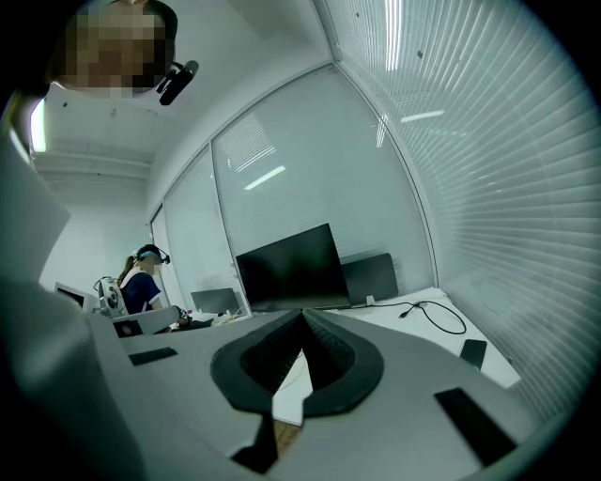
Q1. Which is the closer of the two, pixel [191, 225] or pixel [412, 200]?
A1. pixel [412, 200]

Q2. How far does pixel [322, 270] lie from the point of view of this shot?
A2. around 0.60 m

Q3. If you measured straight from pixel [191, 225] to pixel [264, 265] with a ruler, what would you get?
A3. around 1.19 m

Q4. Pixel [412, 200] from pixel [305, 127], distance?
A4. around 0.79 m

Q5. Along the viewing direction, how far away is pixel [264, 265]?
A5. around 0.75 m

